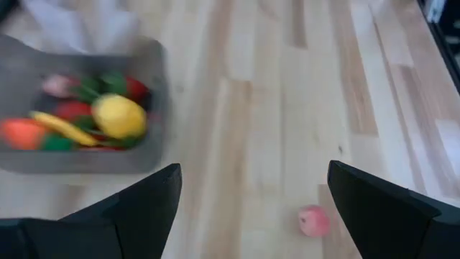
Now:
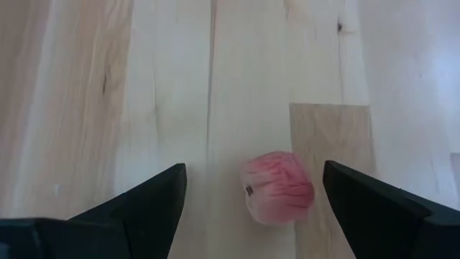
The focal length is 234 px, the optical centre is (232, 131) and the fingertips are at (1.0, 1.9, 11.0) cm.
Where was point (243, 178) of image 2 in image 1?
[300, 217]
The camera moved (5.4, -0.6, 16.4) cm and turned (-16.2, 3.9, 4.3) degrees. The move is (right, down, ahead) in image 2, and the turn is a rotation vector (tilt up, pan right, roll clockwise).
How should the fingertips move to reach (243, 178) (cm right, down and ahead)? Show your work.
In image 1: (300, 217)
Lens distortion: small
With the camera's turn undone = (300, 217) rotated by (16.2, -3.9, -4.3) degrees = (283, 142)
Disparity in x = 283 - 243 = 40 px
Pixels from centre = 283 - 232 = 51 px
Depth = (focal length * move right - pixels from centre * move ahead) / disparity = (234 * 5.4 - 51 * 16.4) / 40 = (1263.6 - 836.4) / 40 = 427.2 / 40 = 10.7 cm
Right of the camera = (x - centre x) * depth / focal length = (243 - 232) * 10.7 / 234 = 0.5 cm
Down from the camera = (y - centre y) * depth / focal length = (178 - 131) * 10.7 / 234 = 2.1 cm
From the fingertips = (right, down, depth) - fingertips = (0.5, 2.1, 10.7) - (1.0, 1.9, 11.0) = (-0.5, 0.2, -0.3) cm
If I closed now, would that point be between the fingertips? yes
